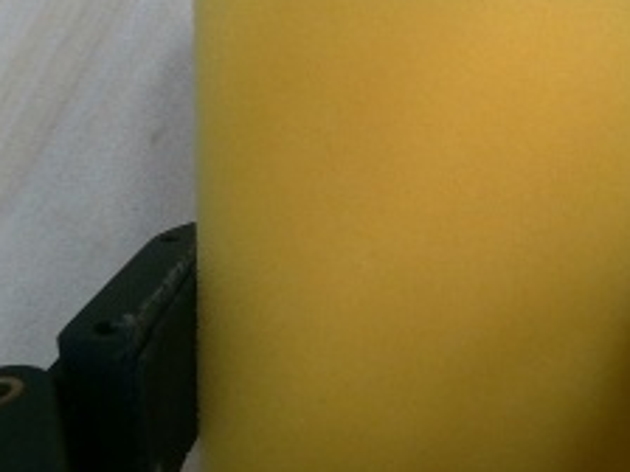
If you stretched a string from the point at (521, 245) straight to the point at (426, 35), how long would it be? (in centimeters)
3 centimetres

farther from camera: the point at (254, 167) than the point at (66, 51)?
no

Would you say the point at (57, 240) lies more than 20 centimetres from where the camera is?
no

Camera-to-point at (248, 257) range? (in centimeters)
8 centimetres

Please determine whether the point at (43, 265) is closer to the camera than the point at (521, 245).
no

